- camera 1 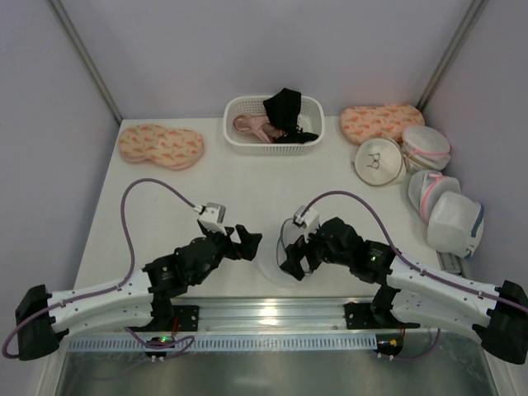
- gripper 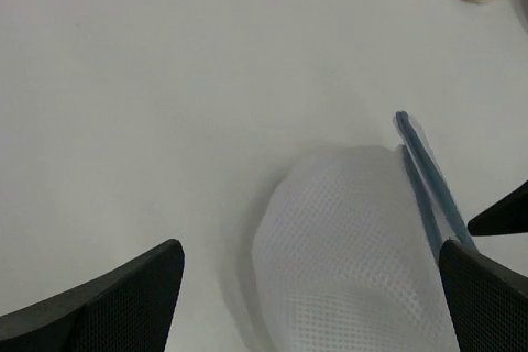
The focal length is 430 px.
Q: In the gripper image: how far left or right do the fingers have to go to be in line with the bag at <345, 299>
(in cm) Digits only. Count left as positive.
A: -2.0
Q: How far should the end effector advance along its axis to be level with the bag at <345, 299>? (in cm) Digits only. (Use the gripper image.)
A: 4.3
